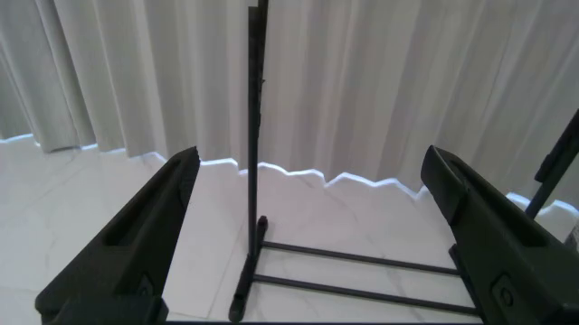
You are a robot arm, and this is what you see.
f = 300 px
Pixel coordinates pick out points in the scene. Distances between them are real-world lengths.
Q: What's the length of the vector from the spot at pixel <291, 13> to the spot at pixel <251, 207>?
A: roughly 78.7 centimeters
Q: Say the depth of the spot at pixel <210, 148>.
A: roughly 144.5 centimeters
Q: How far is the spot at pixel <83, 119> from me, looking through this camera?
A: roughly 138.1 centimeters
Q: Compute the depth of the spot at pixel <291, 13> in camera coordinates.
A: roughly 112.2 centimeters
